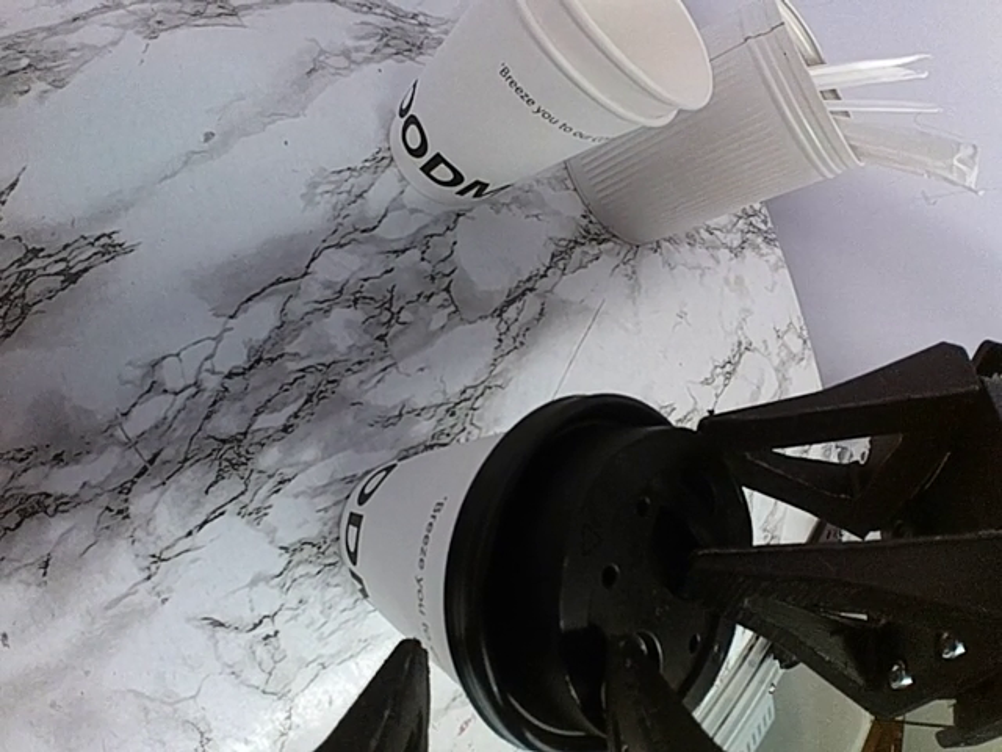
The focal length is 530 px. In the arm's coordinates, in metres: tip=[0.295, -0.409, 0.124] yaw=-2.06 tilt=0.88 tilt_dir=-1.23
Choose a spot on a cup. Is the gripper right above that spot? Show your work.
Cup: pixel (767, 140)
Where the gripper would land: (515, 661)
Offset right in the picture ≈ 0.158 m
Offset up in the picture ≈ 0.191 m
Picture right, in the arm's axes = (cos(yaw), sin(yaw)) = (cos(-2.06), sin(-2.06)) = (-0.470, -0.883)
Picture up, in the arm's axes = (-sin(yaw), cos(yaw)) = (0.883, -0.470)
Move = offset right · picture right + offset up · picture up = 0.158 · (-0.470, -0.883) + 0.191 · (0.883, -0.470) = (0.094, -0.229) m
New position = tip + move = (0.295, -0.409) + (0.094, -0.229) = (0.389, -0.638) m
Distance to move = √(0.094² + (-0.229)²) = 0.248 m
Lined up (within 0.02 m)? 0.248 ≥ 0.02, so no
